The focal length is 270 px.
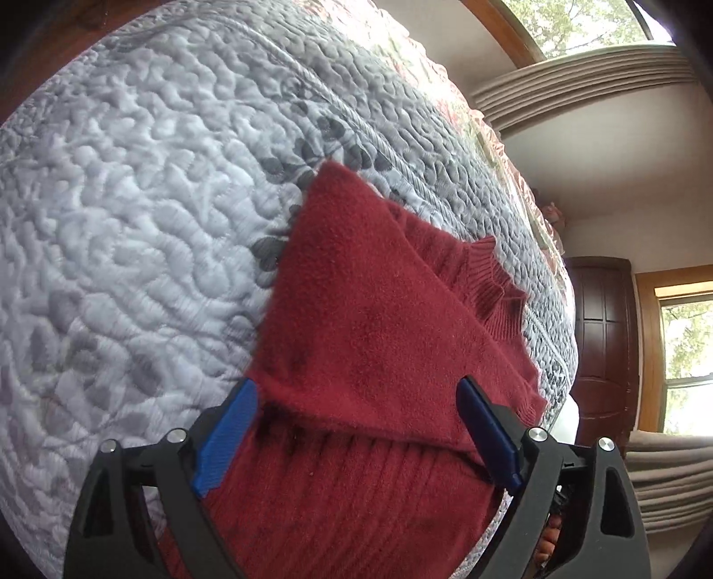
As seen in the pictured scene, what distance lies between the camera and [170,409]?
11.3 centimetres

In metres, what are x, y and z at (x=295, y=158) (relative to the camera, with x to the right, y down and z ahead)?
(-0.045, -0.108, 0.181)

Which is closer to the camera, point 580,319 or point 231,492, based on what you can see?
point 231,492

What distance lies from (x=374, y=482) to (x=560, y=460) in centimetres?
18.2

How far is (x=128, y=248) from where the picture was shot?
0.337 ft

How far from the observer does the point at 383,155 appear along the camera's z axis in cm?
23.5

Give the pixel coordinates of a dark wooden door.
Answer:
[602, 339]

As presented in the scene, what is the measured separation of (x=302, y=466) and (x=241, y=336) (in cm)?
9.6

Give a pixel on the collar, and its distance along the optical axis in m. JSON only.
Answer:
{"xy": [495, 276], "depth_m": 0.318}

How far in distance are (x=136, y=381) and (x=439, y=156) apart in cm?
34.2

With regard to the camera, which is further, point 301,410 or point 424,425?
point 424,425

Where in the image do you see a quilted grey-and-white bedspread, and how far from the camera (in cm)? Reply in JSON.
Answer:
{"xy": [134, 223], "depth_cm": 10.6}

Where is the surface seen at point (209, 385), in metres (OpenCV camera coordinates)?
(-0.082, 0.047, 0.133)

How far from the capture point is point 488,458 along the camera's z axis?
7.7 centimetres

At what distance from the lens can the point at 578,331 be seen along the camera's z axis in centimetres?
114.4

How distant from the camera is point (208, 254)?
0.138m

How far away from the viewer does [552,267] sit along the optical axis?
3.528 ft

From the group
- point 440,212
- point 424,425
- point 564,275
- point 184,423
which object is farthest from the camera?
point 564,275

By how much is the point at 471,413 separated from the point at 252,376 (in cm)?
11.7

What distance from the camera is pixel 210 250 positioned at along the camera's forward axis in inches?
5.44
